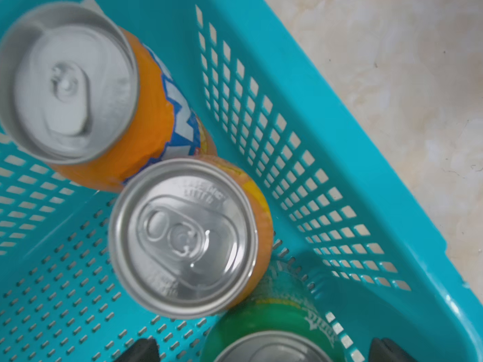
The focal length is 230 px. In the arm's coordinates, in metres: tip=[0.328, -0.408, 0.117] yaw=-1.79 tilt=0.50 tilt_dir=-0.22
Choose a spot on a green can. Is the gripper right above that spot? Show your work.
Green can: at (272, 357)
Where the gripper would land: (257, 344)
Error right in the picture ≈ 0.006 m
Error up in the picture ≈ 0.003 m
Picture right, in the arm's axes = (cos(yaw), sin(yaw)) = (cos(-1.79), sin(-1.79)) = (-0.217, -0.976)
Picture up, in the arm's axes = (-sin(yaw), cos(yaw)) = (0.976, -0.217)
Move = error right × picture right + error up × picture up = 0.006 × (-0.217, -0.976) + 0.003 × (0.976, -0.217) = (0.002, -0.007) m
Target = tip + move = (0.328, -0.408) + (0.002, -0.007) = (0.330, -0.415) m
Length of the move = √(0.002² + (-0.007)²) = 0.007 m
Lined up (within 0.02 m)? 0.007 < 0.02, so yes
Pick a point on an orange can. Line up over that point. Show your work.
Orange can: at (92, 105)
Where the gripper would land: (257, 344)
Error right in the picture ≈ -0.056 m
Error up in the picture ≈ 0.086 m
Picture right, in the arm's axes = (cos(yaw), sin(yaw)) = (cos(-1.79), sin(-1.79)) = (-0.217, -0.976)
Picture up, in the arm's axes = (-sin(yaw), cos(yaw)) = (0.976, -0.217)
Move = error right × picture right + error up × picture up = -0.056 × (-0.217, -0.976) + 0.086 × (0.976, -0.217) = (0.096, 0.036) m
Target = tip + move = (0.328, -0.408) + (0.096, 0.036) = (0.424, -0.372) m
Length of the move = √(0.096² + 0.036²) = 0.103 m
Lined up already (within 0.02 m)? 0.103 ≥ 0.02, so no
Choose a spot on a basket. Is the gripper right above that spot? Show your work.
Basket: at (30, 317)
Where the gripper would land: (257, 344)
Error right in the picture ≈ -0.198 m
Error up in the picture ≈ -0.029 m (as if seen from straight overhead; perspective puts the point's pixel above the landing spot)
Picture right, in the arm's axes = (cos(yaw), sin(yaw)) = (cos(-1.79), sin(-1.79)) = (-0.217, -0.976)
Picture up, in the arm's axes = (-sin(yaw), cos(yaw)) = (0.976, -0.217)
Move = error right × picture right + error up × picture up = -0.198 × (-0.217, -0.976) + (-0.029) × (0.976, -0.217) = (0.015, 0.200) m
Target = tip + move = (0.328, -0.408) + (0.015, 0.200) = (0.343, -0.208) m
Length of the move = √(0.015² + 0.200²) = 0.201 m
Lined up (within 0.02 m)? 0.201 ≥ 0.02, so no
